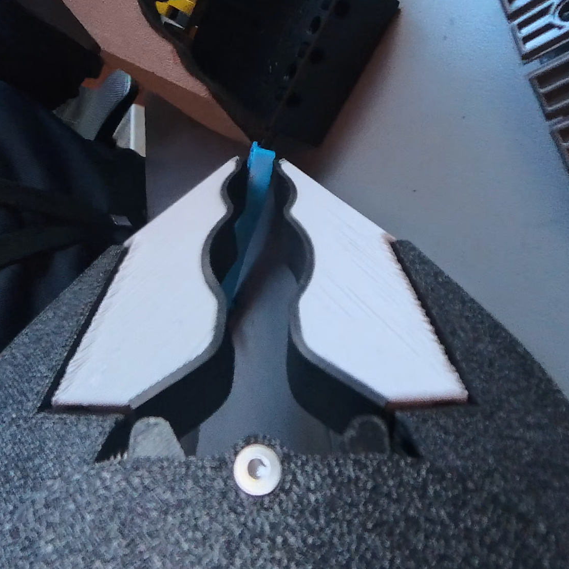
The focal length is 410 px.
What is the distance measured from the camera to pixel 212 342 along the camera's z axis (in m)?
0.075

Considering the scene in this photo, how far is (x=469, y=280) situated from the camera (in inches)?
4.29

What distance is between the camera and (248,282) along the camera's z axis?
18.1cm

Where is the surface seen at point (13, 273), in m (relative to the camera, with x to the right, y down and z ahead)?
(-0.159, -0.008, 0.235)

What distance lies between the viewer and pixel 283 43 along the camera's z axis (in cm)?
13.3

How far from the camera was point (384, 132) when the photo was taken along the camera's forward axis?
0.130 m

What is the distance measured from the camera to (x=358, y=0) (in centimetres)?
11.8

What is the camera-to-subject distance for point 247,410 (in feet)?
0.569

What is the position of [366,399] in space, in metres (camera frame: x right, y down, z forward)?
(0.012, 0.017, 0.070)

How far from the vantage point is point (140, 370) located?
0.070m

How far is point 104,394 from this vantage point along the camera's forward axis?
0.067m

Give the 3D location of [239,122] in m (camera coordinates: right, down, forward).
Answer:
(-0.017, -0.060, 0.141)
